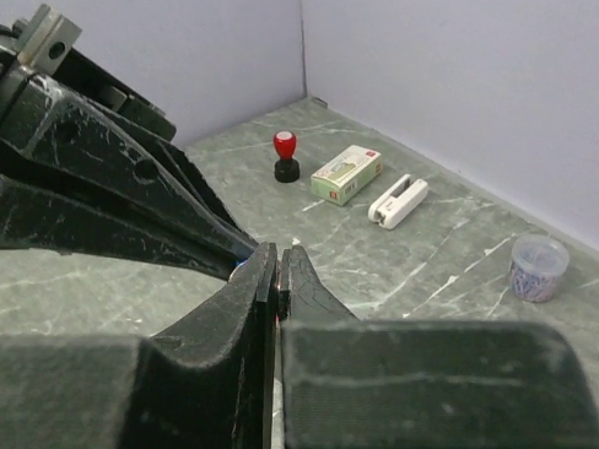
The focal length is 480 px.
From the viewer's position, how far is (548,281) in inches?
21.17

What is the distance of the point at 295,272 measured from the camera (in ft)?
0.374

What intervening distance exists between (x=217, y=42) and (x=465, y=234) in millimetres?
520

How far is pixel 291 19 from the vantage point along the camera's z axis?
2.920 ft

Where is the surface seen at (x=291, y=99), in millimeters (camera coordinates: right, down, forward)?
(-17, -261, 997)

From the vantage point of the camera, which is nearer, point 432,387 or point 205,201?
point 432,387

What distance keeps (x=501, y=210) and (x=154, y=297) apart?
0.487 metres

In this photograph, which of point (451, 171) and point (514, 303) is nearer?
point (514, 303)

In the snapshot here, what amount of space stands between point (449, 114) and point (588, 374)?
0.404 m

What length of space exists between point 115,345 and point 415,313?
0.553 meters

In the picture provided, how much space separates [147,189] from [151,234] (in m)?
0.018

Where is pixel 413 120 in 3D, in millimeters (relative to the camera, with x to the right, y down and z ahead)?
(190, -174, 799)

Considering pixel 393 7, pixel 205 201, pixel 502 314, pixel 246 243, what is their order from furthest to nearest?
pixel 393 7 > pixel 502 314 > pixel 205 201 > pixel 246 243

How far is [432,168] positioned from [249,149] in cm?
31.2

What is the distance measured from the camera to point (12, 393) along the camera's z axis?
1.25 inches

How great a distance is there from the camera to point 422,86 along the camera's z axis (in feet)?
2.450

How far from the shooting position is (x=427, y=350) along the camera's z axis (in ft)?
0.110

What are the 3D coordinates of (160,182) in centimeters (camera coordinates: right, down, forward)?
(-4.9, -1.5, 17.0)

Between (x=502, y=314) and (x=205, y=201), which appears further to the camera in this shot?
(x=502, y=314)

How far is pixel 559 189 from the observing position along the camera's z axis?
0.641m

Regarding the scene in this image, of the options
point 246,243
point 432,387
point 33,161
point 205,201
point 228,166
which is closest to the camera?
point 432,387

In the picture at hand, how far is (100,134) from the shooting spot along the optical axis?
14.6 centimetres

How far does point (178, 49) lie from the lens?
0.781m
